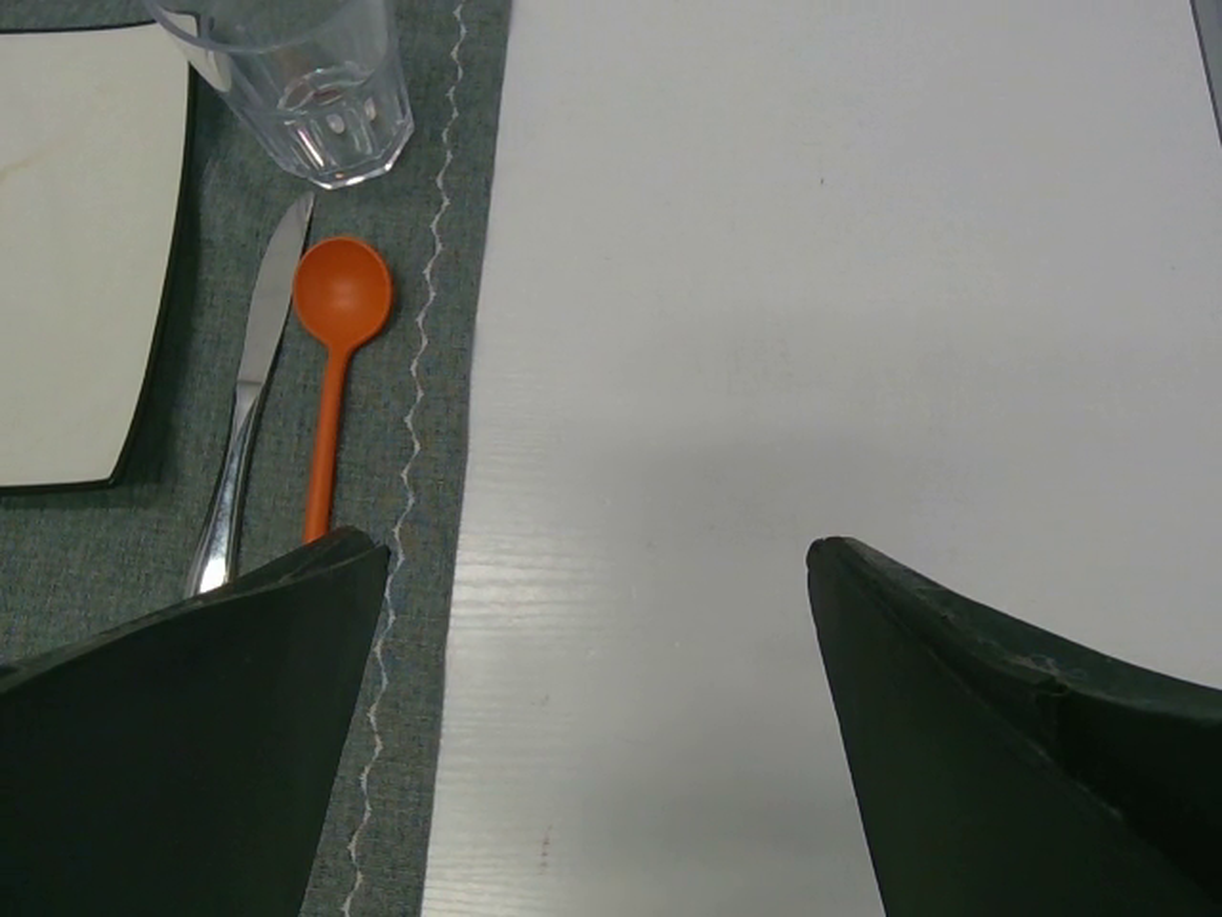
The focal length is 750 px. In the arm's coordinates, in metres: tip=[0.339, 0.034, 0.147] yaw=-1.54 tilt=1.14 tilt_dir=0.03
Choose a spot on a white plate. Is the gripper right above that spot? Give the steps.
White plate: at (96, 106)
Going straight down, the gripper lands at: (596, 602)
Offset right in the image ≈ -0.222 m
Offset up in the image ≈ 0.212 m
Image right, in the arm's axes = (cos(yaw), sin(yaw)) = (cos(-1.54), sin(-1.54)) = (0.031, -1.000)
Image up, in the arm's axes = (-sin(yaw), cos(yaw)) = (1.000, 0.031)
Move = offset right × image right + offset up × image up = -0.222 × (0.031, -1.000) + 0.212 × (1.000, 0.031) = (0.205, 0.229) m
New position = tip + move = (0.339, 0.034) + (0.205, 0.229) = (0.544, 0.263) m
Distance to move = √(0.205² + 0.229²) = 0.307 m
Lined up (within 0.02 m)? 0.307 ≥ 0.02, so no
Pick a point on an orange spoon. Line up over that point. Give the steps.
Orange spoon: at (340, 285)
Going straight down, the gripper lands at: (596, 602)
Offset right in the image ≈ -0.104 m
Offset up in the image ≈ 0.124 m
Image right, in the arm's axes = (cos(yaw), sin(yaw)) = (cos(-1.54), sin(-1.54)) = (0.031, -1.000)
Image up, in the arm's axes = (-sin(yaw), cos(yaw)) = (1.000, 0.031)
Move = offset right × image right + offset up × image up = -0.104 × (0.031, -1.000) + 0.124 × (1.000, 0.031) = (0.121, 0.108) m
New position = tip + move = (0.339, 0.034) + (0.121, 0.108) = (0.460, 0.142) m
Distance to move = √(0.121² + 0.108²) = 0.162 m
Lined up to begin with (within 0.02 m)? 0.162 ≥ 0.02, so no
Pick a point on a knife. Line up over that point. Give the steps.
Knife: at (214, 558)
Going straight down, the gripper lands at: (596, 602)
Offset right in the image ≈ -0.146 m
Offset up in the image ≈ 0.014 m
Image right, in the arm's axes = (cos(yaw), sin(yaw)) = (cos(-1.54), sin(-1.54)) = (0.031, -1.000)
Image up, in the arm's axes = (-sin(yaw), cos(yaw)) = (1.000, 0.031)
Move = offset right × image right + offset up × image up = -0.146 × (0.031, -1.000) + 0.014 × (1.000, 0.031) = (0.009, 0.146) m
New position = tip + move = (0.339, 0.034) + (0.009, 0.146) = (0.348, 0.180) m
Distance to move = √(0.009² + 0.146²) = 0.146 m
Lined up to begin with (within 0.02 m)? 0.146 ≥ 0.02, so no
